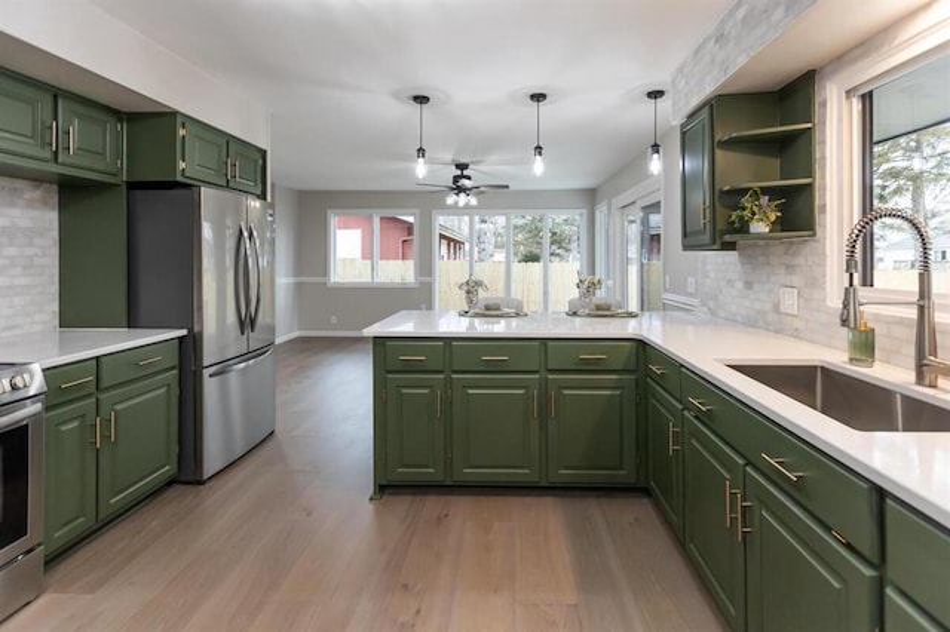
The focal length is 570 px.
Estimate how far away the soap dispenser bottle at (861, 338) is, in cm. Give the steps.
Edges: (862, 311), (862, 367)
True size ≈ 18.9 cm
Size in the image = 367 - 311 = 56 px
Distance from the camera = focal length · true size / size in the image = 570 · 18.9 / 56 = 192.4 cm
